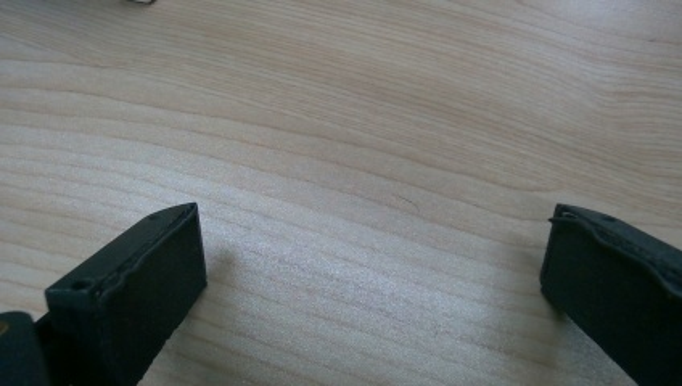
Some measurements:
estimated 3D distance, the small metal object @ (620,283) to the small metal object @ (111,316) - 9.6 centimeters
